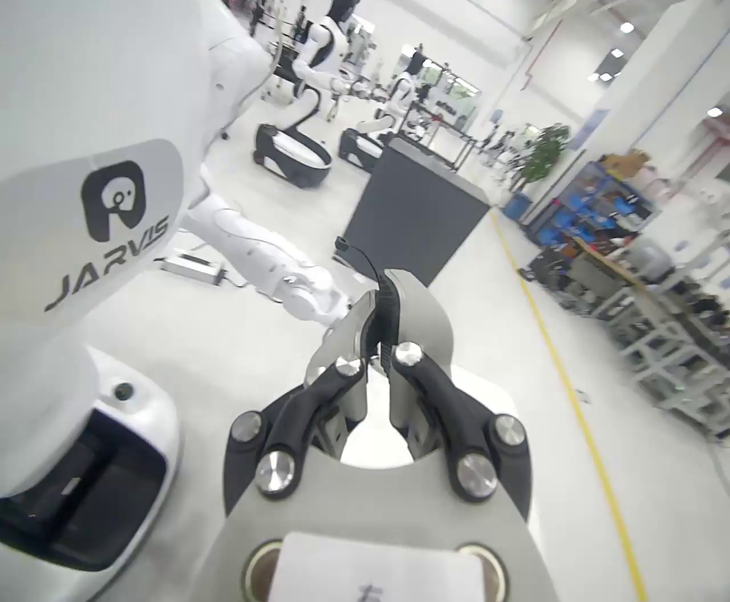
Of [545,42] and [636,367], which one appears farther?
[545,42]

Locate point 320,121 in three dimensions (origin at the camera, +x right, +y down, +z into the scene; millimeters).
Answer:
(-867, -2867, 4665)

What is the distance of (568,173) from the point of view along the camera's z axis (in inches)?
206.92

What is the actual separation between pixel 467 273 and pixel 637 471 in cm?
239.4

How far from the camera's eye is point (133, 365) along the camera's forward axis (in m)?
1.04

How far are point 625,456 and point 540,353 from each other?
1.09m

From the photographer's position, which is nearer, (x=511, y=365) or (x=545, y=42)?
(x=511, y=365)

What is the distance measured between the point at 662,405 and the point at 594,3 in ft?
25.73

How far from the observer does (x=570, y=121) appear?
598.2cm

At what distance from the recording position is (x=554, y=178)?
5.58 metres

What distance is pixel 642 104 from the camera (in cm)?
429.4

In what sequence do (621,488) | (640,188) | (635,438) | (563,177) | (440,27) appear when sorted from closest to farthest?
(621,488) < (635,438) < (640,188) < (563,177) < (440,27)

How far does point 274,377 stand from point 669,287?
17.620ft

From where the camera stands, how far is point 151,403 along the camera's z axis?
0.69m

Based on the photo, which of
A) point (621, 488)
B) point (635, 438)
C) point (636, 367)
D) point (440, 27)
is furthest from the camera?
point (440, 27)

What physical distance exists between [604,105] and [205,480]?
24.298 ft

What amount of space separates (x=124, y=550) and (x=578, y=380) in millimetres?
3526

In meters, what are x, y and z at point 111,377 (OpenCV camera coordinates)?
(-0.702, 0.250, 0.669)

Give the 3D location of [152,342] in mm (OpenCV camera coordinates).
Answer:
(-972, 256, 1140)

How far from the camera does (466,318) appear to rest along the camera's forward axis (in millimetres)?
2627

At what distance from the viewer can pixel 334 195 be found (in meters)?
3.14

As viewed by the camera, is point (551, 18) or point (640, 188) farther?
point (551, 18)

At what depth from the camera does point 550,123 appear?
6.19 m
